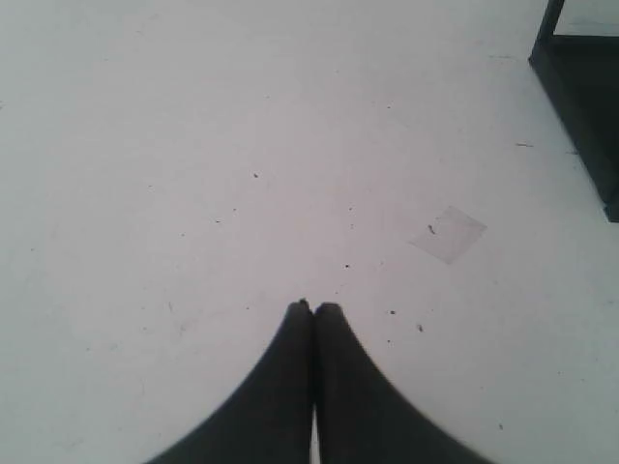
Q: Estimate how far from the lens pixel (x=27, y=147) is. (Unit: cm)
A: 40.8 cm
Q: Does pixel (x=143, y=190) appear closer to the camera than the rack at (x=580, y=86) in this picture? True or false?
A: True
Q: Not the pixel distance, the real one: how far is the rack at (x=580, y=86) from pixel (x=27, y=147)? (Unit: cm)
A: 49.7 cm
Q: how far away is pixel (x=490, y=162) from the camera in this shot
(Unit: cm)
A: 38.9 cm
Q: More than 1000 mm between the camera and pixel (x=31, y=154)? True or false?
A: False
